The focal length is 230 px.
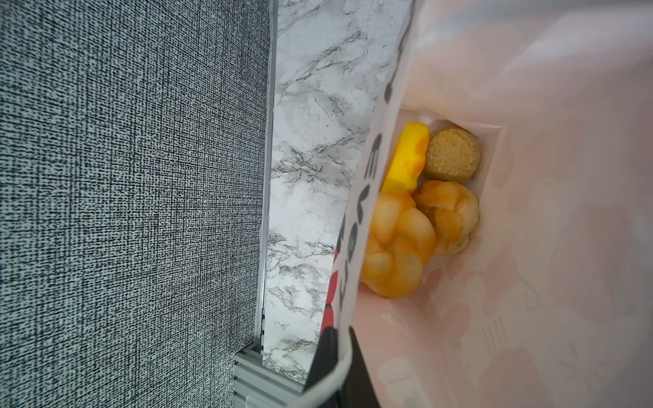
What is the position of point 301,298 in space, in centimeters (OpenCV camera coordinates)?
(-5.3, 14.0, 37.9)

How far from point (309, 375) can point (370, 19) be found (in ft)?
1.311

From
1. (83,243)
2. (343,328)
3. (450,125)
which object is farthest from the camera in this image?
(83,243)

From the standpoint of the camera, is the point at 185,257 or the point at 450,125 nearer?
the point at 450,125

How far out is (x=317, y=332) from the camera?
368 mm

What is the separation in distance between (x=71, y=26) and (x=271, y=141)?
0.262 m

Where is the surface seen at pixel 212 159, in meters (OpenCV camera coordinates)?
(-0.201, -0.076, 0.378)

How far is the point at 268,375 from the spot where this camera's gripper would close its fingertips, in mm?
405

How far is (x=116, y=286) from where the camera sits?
27.9 cm

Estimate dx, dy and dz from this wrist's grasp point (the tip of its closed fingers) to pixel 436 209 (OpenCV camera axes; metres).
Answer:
(0.091, -0.050, 0.107)

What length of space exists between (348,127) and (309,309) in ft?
0.910

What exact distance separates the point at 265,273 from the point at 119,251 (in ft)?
0.681

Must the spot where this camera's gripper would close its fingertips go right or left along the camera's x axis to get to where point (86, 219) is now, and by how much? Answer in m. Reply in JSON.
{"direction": "left", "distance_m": 0.274}

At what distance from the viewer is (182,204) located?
0.342 metres

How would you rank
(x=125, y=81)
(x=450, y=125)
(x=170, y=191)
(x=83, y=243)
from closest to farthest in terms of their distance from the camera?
(x=450, y=125) → (x=83, y=243) → (x=125, y=81) → (x=170, y=191)

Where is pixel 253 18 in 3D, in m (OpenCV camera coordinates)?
(-0.150, -0.334, 0.426)

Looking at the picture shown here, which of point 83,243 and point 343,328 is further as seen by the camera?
point 83,243

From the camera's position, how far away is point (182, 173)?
33.9 centimetres

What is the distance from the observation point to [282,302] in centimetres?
39.5

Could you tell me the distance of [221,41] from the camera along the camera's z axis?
0.374 metres

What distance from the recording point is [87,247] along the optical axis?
254 mm

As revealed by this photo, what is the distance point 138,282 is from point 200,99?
0.851 feet

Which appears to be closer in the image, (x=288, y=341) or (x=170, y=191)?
(x=170, y=191)

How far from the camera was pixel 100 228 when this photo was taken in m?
0.262

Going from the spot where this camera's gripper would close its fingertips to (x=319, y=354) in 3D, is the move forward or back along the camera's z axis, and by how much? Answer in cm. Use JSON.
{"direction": "back", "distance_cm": 1.9}

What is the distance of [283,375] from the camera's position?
397 mm

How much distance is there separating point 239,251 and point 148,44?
31.6 centimetres
